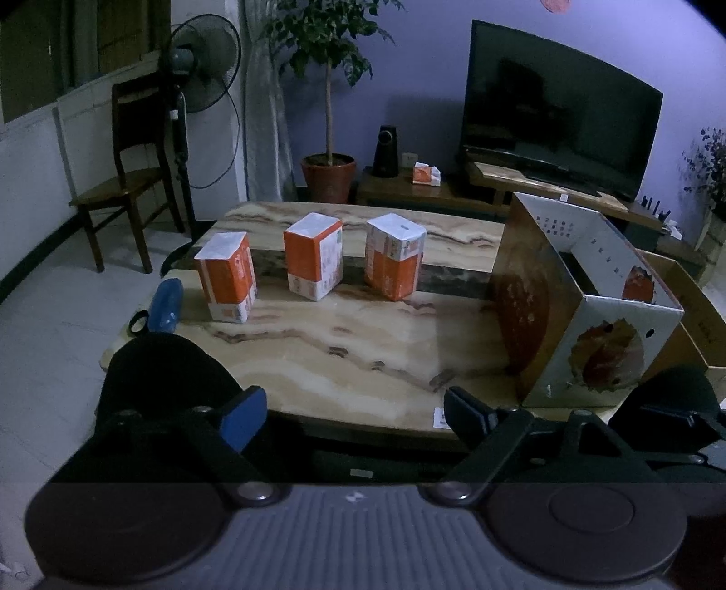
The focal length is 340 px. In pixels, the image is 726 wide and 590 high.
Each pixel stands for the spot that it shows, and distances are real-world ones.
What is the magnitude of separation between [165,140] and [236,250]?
155.2cm

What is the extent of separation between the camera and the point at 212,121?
49.71 inches

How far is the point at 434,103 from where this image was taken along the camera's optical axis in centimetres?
145.9

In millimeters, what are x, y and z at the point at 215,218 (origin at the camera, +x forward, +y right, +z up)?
(1600, -727, 474)

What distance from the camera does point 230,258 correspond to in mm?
490

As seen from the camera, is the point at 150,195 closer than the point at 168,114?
No

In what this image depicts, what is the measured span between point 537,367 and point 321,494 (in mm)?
433

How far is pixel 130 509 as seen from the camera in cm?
4.3

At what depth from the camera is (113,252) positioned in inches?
64.29

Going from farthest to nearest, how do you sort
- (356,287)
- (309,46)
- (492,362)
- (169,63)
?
1. (309,46)
2. (169,63)
3. (356,287)
4. (492,362)

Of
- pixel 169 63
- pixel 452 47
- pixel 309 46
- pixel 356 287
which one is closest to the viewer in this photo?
pixel 356 287

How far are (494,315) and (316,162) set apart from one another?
4.100 feet

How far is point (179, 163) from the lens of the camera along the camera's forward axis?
3.836 feet

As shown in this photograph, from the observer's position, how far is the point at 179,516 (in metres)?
0.045

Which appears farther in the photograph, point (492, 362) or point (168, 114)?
point (168, 114)

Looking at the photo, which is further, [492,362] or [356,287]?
[356,287]

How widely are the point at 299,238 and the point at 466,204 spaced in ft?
3.536

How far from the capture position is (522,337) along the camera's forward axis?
0.468m

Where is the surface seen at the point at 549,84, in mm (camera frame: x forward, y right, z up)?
(1047, 877, 1005)

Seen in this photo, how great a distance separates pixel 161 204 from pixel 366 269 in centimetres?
167.6

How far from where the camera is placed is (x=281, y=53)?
119.8cm

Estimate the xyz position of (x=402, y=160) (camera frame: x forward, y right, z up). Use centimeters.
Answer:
(168.6, 26.5, 80.9)
